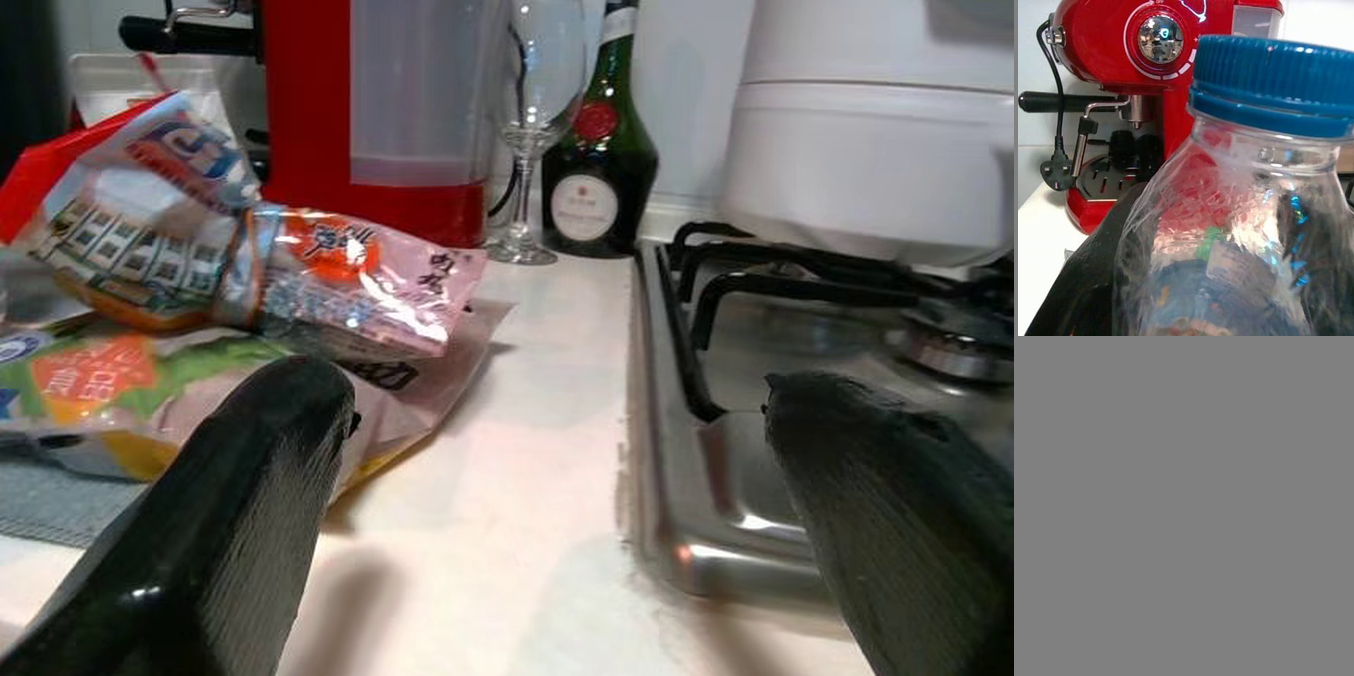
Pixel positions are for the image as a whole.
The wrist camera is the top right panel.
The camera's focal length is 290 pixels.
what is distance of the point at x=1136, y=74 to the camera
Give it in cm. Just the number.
29

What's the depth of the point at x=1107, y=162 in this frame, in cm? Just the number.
47

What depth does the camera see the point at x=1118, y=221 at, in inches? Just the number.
3

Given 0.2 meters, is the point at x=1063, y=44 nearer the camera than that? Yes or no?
No

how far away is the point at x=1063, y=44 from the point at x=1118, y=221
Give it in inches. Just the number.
11

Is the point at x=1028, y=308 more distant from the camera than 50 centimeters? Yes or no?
No

